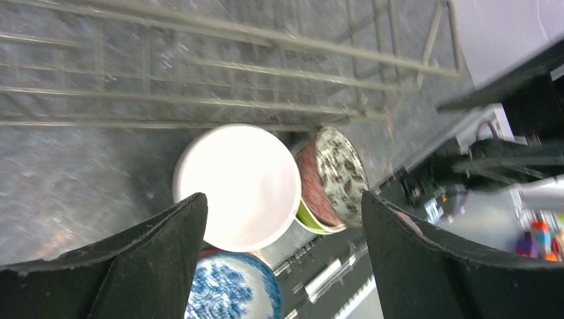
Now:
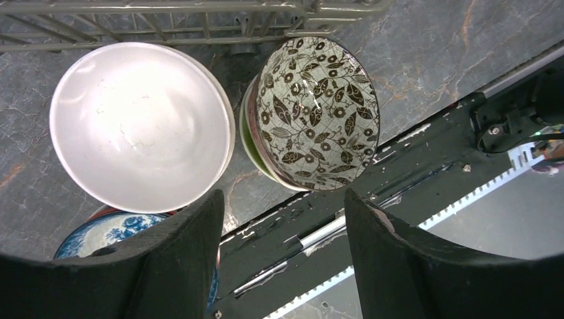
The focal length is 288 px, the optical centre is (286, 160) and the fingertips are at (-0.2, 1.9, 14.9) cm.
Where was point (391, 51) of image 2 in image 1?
[353, 141]
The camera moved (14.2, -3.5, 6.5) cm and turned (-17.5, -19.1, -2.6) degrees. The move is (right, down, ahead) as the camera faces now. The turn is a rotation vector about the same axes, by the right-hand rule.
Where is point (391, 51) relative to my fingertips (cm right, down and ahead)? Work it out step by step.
Same point in image 1: (353, 141)
Lens distortion: small
Without the rotation = (353, 141) rotated by (17.5, 19.1, 2.6) degrees = (482, 43)
Parallax in x = 482 - 391 = 91 px
Pixels from centre = 482 - 286 = 196 px
Depth = (focal length * move right - pixels from centre * move ahead) / parallax = (288 * 14.2 - 196 * 6.5) / 91 = (4089.6 - 1274) / 91 = 2815.6 / 91 = 30.9 cm
Right of the camera = (x - centre x) * depth / focal length = (391 - 286) * 30.9 / 288 = 11.3 cm
Down from the camera = (y - centre y) * depth / focal length = (51 - 160) * 30.9 / 288 = -11.7 cm
Offset = (right, down, depth) - fingertips = (11.3, -11.7, 30.9) - (-0.2, 1.9, 14.9) = (11.5, -13.6, 16.0) cm
If I closed now, would that point be between the fingertips? no
